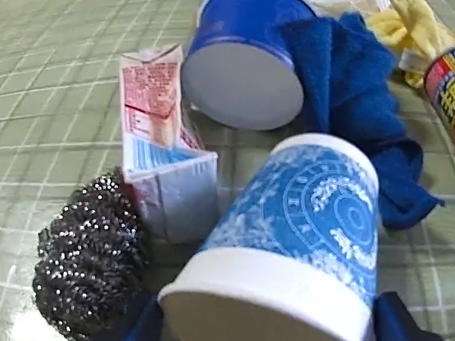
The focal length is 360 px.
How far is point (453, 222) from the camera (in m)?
0.177
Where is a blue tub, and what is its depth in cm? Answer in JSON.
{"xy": [239, 76], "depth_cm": 17.5}
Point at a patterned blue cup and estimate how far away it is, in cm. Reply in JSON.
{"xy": [276, 292], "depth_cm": 8.9}
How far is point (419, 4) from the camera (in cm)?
20.9
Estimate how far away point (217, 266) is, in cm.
9.7
